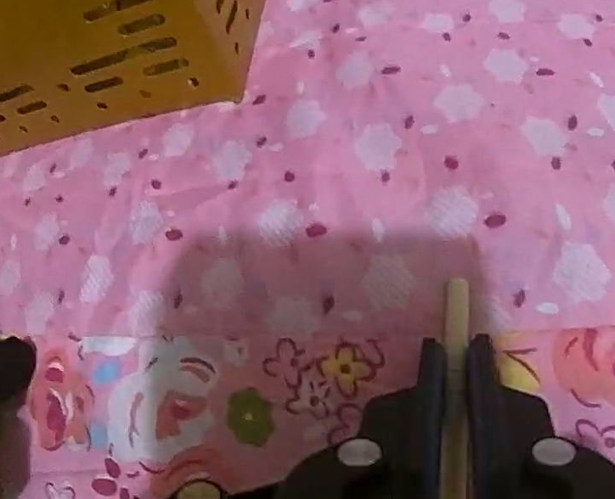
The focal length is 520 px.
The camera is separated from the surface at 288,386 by 137 millimeters.
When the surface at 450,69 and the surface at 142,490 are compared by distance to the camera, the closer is the surface at 142,490.
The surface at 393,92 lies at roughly 170 millimeters from the camera.
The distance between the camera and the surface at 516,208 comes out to 138 millimeters.
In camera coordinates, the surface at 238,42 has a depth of 190 millimeters.
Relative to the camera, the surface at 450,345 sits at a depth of 124 millimeters.
